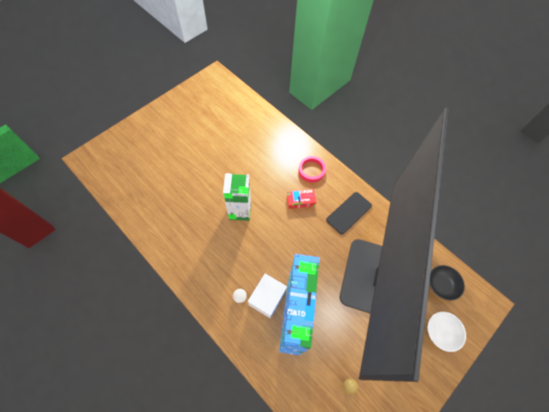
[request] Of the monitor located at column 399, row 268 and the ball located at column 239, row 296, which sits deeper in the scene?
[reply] The ball.
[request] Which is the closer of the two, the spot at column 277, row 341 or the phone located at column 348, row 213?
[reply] The spot at column 277, row 341.
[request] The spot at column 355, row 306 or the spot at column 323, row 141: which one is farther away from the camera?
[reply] The spot at column 323, row 141.
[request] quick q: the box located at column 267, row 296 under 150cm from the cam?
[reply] Yes.
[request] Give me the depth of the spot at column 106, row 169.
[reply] 123.6cm.
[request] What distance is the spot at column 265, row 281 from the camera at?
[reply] 101.9cm.
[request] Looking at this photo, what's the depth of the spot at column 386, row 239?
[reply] 101.8cm.
